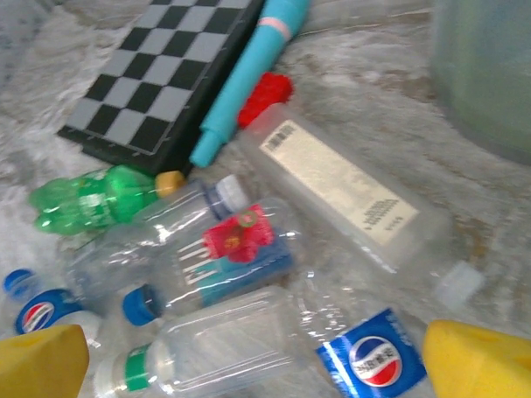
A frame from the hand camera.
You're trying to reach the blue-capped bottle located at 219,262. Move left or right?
left

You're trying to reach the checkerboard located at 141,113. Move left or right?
left

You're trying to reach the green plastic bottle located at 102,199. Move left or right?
left

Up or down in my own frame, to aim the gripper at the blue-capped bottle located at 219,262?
down

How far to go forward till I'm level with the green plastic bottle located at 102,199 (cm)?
22.3 centimetres

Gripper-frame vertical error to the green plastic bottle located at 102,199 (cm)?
down by 5.4 centimetres

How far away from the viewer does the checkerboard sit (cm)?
37.2 centimetres

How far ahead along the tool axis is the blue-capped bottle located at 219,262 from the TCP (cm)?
14.7 centimetres

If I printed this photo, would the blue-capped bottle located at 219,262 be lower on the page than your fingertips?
no

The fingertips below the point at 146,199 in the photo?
yes

